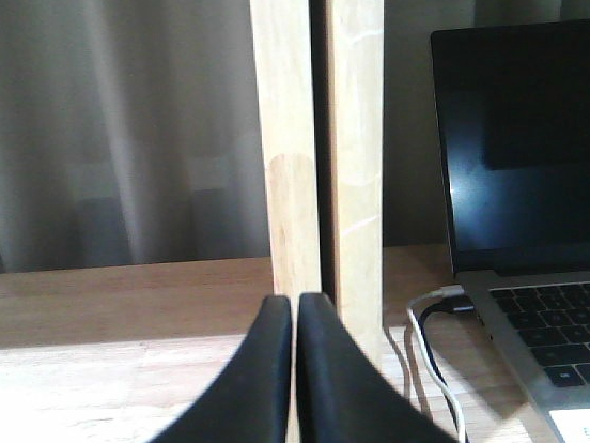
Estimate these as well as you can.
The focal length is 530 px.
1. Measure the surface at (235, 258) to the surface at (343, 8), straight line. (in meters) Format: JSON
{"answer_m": 0.464}
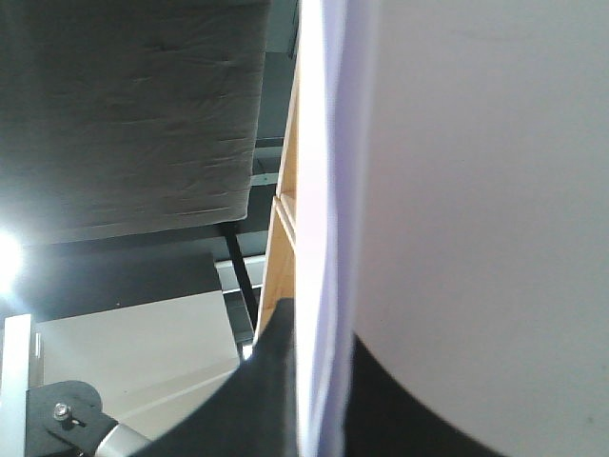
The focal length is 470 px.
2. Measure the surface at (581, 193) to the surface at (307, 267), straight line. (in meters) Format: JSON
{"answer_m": 0.149}
